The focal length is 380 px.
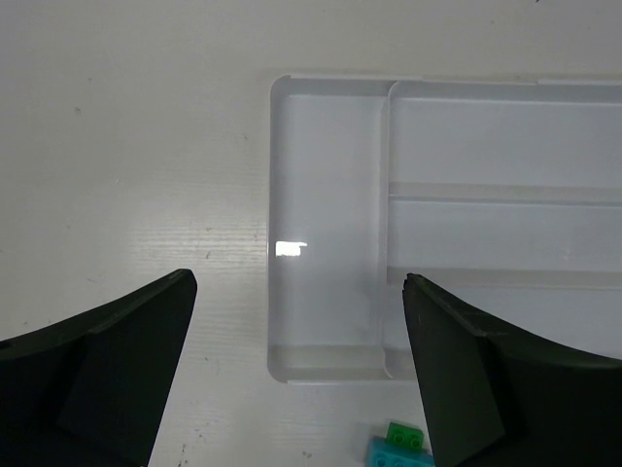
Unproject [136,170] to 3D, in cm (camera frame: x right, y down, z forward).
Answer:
(-17.1, -6.5, 37.2)

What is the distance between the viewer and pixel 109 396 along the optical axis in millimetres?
89

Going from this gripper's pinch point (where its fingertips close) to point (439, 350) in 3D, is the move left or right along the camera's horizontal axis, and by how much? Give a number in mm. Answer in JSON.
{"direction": "right", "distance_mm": 42}

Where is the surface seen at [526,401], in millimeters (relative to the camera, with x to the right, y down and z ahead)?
(36, 27, 63)

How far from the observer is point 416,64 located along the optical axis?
1.222 feet

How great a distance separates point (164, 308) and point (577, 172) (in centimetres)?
39.9

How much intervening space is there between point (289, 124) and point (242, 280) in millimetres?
158

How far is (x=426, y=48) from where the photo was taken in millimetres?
374

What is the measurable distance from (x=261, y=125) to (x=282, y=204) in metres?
0.080

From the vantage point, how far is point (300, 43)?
37.6cm

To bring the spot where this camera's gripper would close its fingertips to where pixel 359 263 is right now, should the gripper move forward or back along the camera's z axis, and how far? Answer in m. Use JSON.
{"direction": "forward", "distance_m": 0.216}

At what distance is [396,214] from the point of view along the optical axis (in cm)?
36.5

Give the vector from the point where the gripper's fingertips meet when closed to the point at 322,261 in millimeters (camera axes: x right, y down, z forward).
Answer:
(17, 6, 217)

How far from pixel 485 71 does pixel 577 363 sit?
383 millimetres

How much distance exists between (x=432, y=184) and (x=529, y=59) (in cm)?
15.9

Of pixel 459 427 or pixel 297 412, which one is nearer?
pixel 459 427

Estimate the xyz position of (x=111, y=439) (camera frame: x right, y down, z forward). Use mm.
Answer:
(-48, 48, 90)

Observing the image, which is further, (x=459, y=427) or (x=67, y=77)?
(x=67, y=77)

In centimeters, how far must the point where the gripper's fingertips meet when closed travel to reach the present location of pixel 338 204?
22.6

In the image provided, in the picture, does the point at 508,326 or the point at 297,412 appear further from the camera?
the point at 297,412

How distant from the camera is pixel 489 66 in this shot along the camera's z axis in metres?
0.373

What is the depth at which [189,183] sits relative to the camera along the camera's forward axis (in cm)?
37.1

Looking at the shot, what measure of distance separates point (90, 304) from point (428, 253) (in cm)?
32.9

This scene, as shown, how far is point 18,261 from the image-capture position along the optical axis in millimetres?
370

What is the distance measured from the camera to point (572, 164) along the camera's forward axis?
14.38 inches
